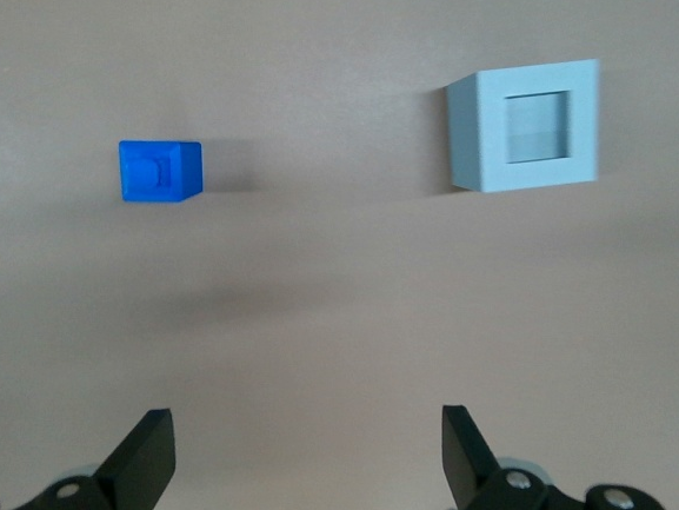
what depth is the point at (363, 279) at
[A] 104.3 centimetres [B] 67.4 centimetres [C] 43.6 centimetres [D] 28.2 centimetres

C

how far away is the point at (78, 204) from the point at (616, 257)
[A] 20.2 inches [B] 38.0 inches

A

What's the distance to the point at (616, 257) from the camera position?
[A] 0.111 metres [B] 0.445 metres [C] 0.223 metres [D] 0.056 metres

B

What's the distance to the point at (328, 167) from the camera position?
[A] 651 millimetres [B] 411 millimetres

B

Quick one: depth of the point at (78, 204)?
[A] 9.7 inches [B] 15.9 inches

B

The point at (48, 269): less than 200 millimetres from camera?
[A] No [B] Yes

A

